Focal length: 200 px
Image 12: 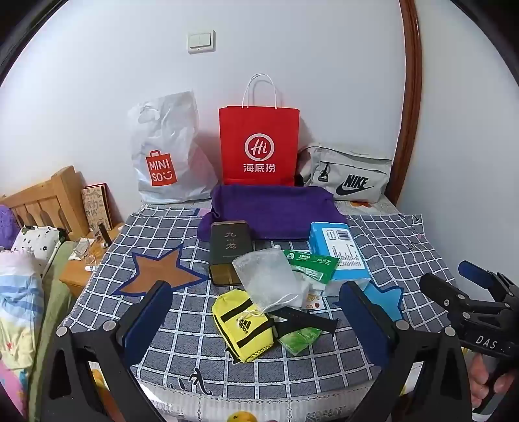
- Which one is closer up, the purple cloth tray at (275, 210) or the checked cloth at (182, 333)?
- The checked cloth, by the look of it.
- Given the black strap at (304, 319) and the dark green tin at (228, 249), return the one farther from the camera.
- The dark green tin is more distant.
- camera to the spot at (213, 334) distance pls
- Estimated at 10.7 inches.
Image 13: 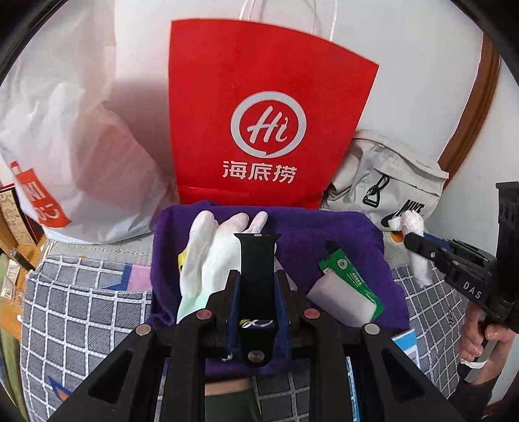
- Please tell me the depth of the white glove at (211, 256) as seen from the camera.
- Roughly 7.9 inches from the viewpoint.
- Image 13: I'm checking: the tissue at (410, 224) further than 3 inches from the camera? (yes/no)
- yes
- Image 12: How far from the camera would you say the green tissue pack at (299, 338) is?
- It's roughly 10.0 inches from the lens.
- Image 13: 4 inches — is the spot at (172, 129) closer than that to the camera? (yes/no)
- no
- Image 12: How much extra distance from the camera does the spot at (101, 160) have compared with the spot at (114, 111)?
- Looks like 4.1 inches.
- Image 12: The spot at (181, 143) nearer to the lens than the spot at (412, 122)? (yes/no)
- yes
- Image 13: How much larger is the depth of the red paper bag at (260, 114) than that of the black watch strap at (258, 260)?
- Approximately 2.9 inches.
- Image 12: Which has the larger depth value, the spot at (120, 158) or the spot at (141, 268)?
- That's the spot at (120, 158).
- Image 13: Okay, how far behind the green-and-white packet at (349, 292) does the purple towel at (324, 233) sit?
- About 4.4 inches further away.
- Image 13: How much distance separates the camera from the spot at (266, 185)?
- 10.6 inches or so.
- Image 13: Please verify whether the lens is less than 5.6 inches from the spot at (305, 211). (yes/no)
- no
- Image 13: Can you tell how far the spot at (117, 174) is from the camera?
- 6.8 inches, roughly.
